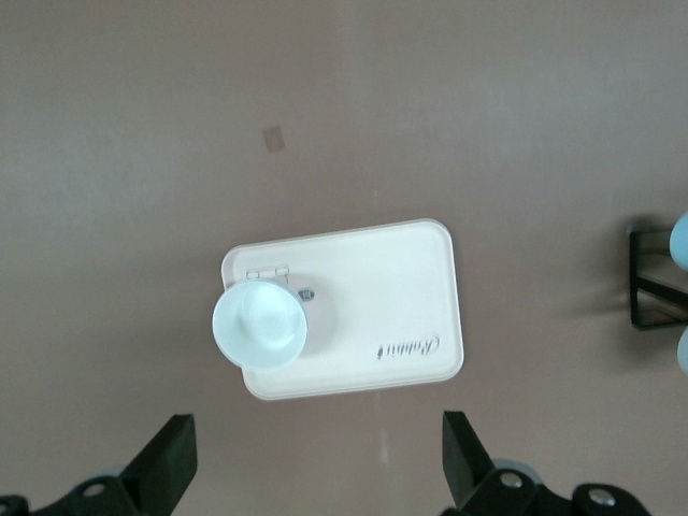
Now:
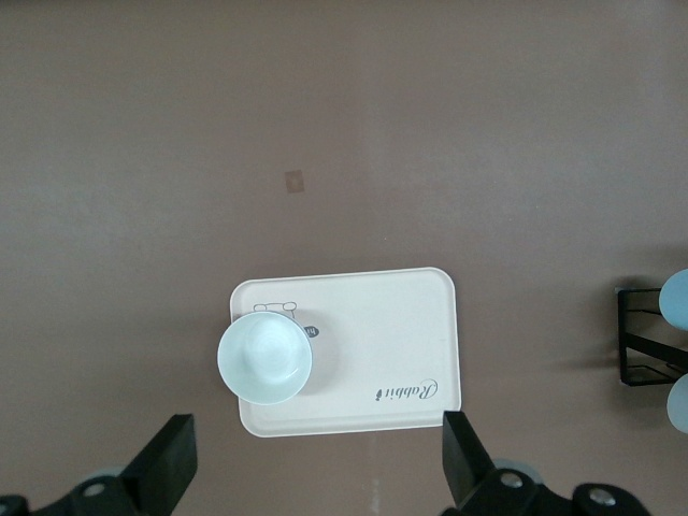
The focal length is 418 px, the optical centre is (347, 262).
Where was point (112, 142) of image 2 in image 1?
[79, 112]
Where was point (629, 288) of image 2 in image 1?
[642, 229]
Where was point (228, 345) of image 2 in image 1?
[223, 315]
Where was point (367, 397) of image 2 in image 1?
[368, 355]
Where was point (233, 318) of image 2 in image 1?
[226, 286]
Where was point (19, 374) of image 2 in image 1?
[29, 353]
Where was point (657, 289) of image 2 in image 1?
[670, 229]
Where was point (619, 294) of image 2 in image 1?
[631, 235]
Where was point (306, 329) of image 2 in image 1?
[301, 293]
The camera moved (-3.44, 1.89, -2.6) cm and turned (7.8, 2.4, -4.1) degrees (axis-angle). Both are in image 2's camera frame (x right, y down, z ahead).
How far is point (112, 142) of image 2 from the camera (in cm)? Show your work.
Match in image 1: (79, 112)
Lens distortion: small
Without the rotation = (79, 112) rotated by (-7.8, -2.4, 4.1) degrees = (75, 152)
Shift in x = 75 - 112 = -37 px
Pixels from centre = 75 - 347 = -272 px
Depth = (focal length * move right - pixels from centre * move ahead) / shift = (418 * (-3.44) - (-272) * (-2.6)) / (-37) = (-1437.92 - 707.2) / (-37) = -2145.12 / (-37) = 58.0 cm
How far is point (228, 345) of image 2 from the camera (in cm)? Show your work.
Match in image 1: (223, 315)
Lens distortion: small
Without the rotation = (223, 315) rotated by (-7.8, -2.4, 4.1) degrees = (194, 365)
Shift in x = 194 - 228 = -34 px
Pixels from centre = 194 - 347 = -153 px
Depth = (focal length * move right - pixels from centre * move ahead) / shift = (418 * (-3.44) - (-153) * (-2.6)) / (-34) = (-1437.92 - 397.8) / (-34) = -1835.72 / (-34) = 54.0 cm
